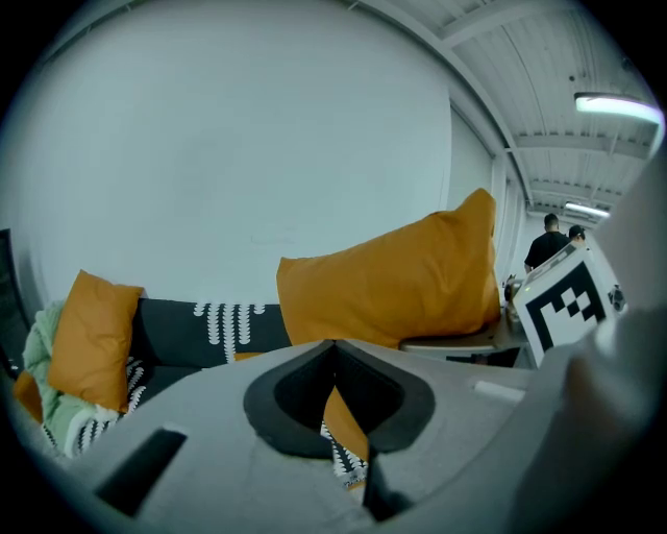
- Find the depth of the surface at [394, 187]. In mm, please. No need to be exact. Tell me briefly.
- Depth: 787 mm.
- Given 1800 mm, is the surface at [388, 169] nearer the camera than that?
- Yes
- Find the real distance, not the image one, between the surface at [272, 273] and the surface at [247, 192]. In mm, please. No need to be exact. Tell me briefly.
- The distance is about 357 mm.
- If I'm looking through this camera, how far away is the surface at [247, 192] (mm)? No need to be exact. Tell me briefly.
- 548 mm.
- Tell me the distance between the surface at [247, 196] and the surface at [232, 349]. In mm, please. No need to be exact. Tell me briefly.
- Close to 646 mm.
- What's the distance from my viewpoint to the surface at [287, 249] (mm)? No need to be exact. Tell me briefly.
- Its depth is about 668 mm.
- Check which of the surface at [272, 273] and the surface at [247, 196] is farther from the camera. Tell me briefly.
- Farther: the surface at [272, 273]
